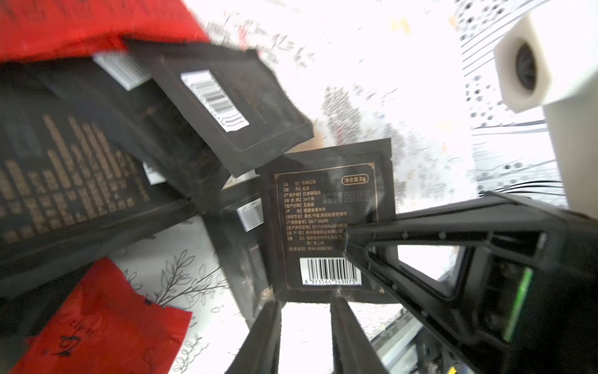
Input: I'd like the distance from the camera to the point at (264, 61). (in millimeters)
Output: 162 mm
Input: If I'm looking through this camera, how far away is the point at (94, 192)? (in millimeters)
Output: 79 mm
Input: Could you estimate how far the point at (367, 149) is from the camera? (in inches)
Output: 4.4 in
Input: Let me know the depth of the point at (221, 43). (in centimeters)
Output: 14.3 cm
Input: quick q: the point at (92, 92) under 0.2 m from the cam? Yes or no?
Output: Yes
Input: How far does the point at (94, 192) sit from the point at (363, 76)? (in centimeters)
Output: 25.6 cm
